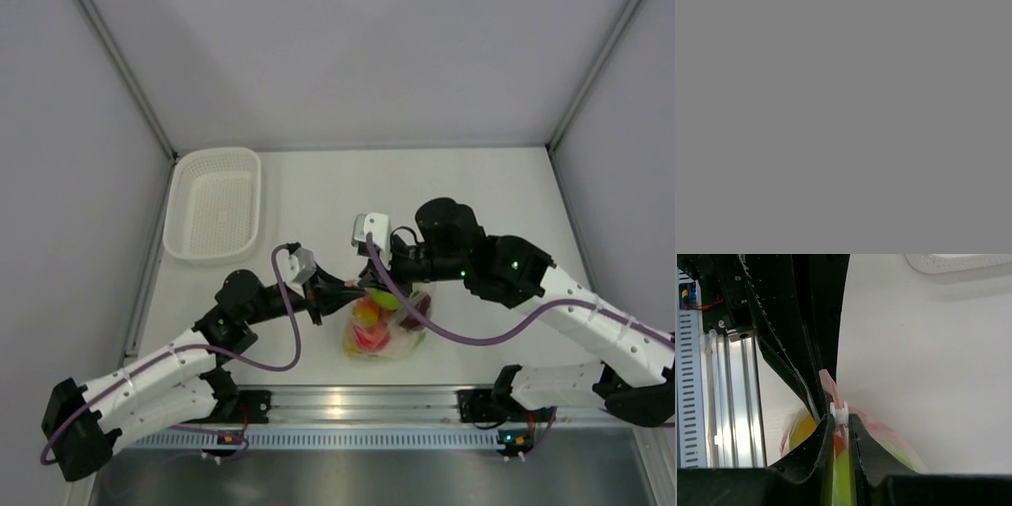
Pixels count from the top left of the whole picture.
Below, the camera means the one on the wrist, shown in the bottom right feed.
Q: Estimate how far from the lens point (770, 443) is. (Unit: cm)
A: 43.0
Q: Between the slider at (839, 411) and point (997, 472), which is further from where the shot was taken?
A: point (997, 472)
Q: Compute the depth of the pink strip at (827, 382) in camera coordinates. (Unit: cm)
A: 15.8
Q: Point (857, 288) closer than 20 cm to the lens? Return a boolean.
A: False
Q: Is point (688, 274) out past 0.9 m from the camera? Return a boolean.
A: False
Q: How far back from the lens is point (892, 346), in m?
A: 0.485
